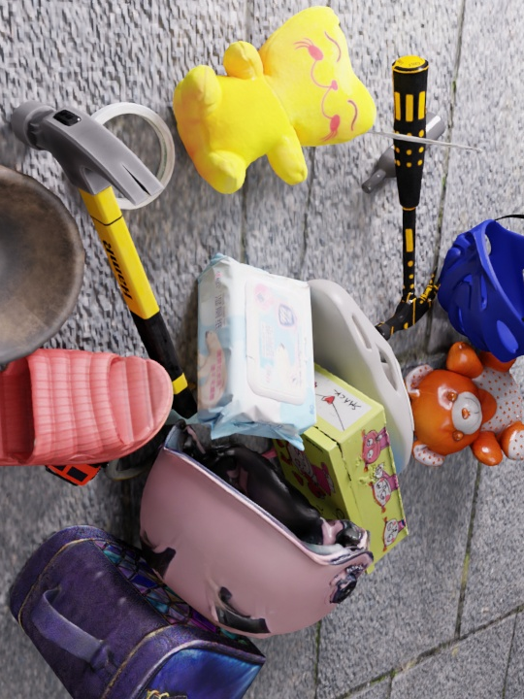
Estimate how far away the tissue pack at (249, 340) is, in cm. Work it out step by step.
Opposite edges: (222, 254), (222, 437)
True span across the line of sight ≈ 17.8 cm
Apparent span = 437 − 254 = 183 px
Focal length ≈ 890 px
Distance from the camera = focal length × true span / apparent span = 890 × 17.8 / 183 = 86.6 cm
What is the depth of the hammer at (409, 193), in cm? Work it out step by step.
Opposite edges: (422, 58), (404, 329)
True span across the line of sight ≈ 29.0 cm
Apparent span = √((422 − 404)² + (329 − 58)²) = 272 px
Distance from the camera = focal length × true span / apparent span = 890 × 29.0 / 272 = 94.9 cm
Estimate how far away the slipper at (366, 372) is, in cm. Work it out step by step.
Opposite edges: (310, 280), (399, 472)
True span across the line of sight ≈ 23.7 cm
Apparent span = √((399 − 310)² + (472 − 280)²) = 212 px
Distance from the camera = focal length × true span / apparent span = 890 × 23.7 / 212 = 99.5 cm
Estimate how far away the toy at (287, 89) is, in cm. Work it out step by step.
Opposite edges: (186, 150), (354, 72)
True span across the line of sight ≈ 17.1 cm
Apparent span = √((354 − 186)² + (150 − 72)²) = 185 px
Distance from the camera = focal length × true span / apparent span = 890 × 17.1 / 185 = 82.3 cm
